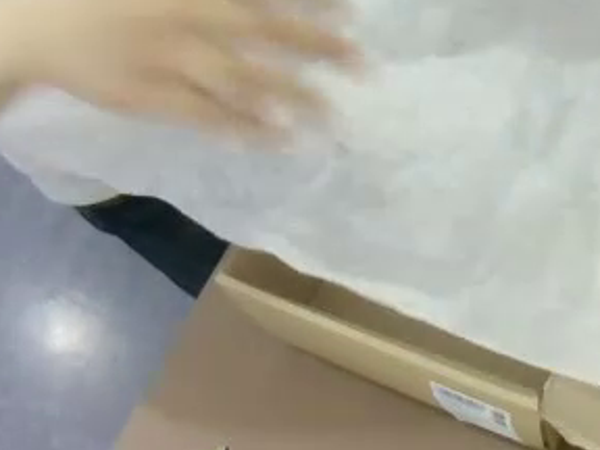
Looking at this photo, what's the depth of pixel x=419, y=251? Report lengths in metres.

It's about 0.434 m away.

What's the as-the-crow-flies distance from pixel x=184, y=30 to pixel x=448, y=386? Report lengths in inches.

I get 9.1 in.

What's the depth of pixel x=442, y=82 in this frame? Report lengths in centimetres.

Its depth is about 48.0 cm.

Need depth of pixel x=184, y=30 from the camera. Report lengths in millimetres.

It's roughly 337 mm from the lens.

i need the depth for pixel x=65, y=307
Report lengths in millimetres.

1909 mm or so.

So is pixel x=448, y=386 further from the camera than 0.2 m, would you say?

yes

